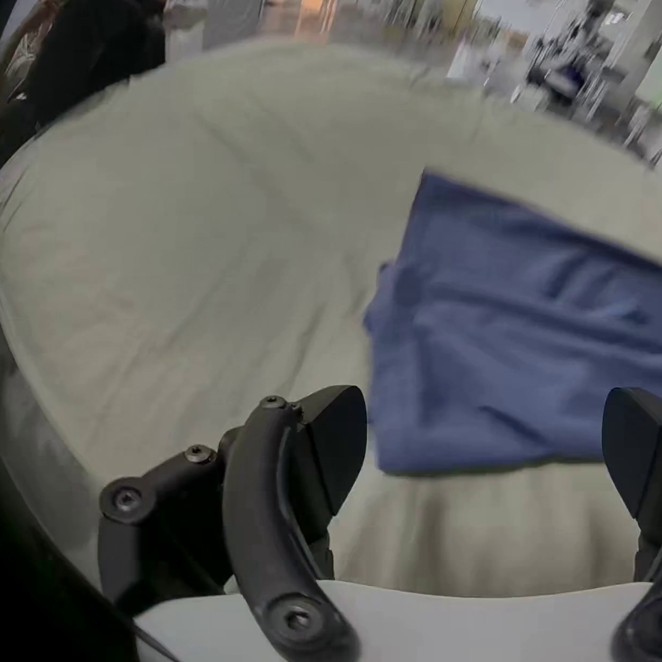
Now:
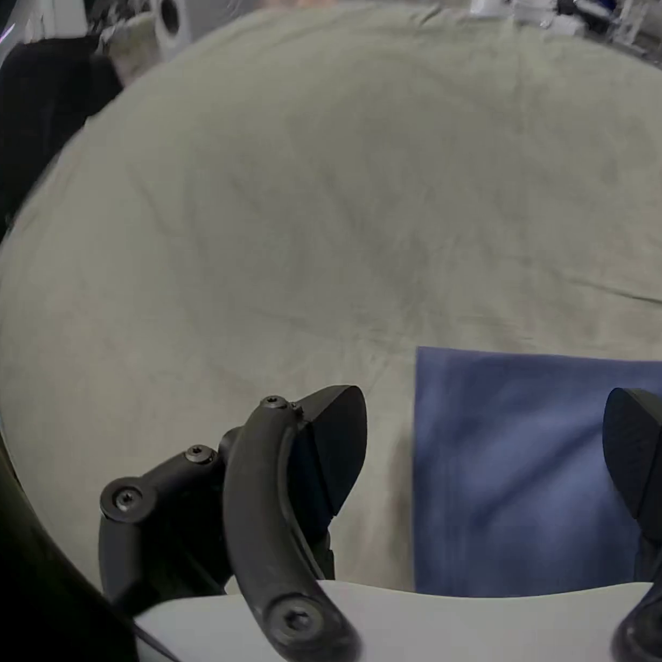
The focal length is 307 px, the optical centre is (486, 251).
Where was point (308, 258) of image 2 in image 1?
[360, 185]
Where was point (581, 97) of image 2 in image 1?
[520, 145]
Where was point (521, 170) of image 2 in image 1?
[473, 174]
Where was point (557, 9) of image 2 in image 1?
[528, 80]
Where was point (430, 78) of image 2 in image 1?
[424, 119]
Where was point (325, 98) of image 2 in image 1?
[359, 116]
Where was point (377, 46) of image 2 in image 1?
[388, 90]
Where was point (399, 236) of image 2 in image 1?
[408, 186]
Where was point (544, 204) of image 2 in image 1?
[484, 190]
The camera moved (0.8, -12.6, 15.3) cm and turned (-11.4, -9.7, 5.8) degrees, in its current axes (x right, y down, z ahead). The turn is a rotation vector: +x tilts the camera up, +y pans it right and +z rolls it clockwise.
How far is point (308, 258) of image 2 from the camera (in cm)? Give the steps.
Same point in image 1: (360, 185)
Lens distortion: too large to triangulate
Depth ≈ 15.6 cm
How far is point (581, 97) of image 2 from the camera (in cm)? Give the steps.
Same point in image 1: (520, 145)
Lens distortion: too large to triangulate
Depth ≈ 35.5 cm
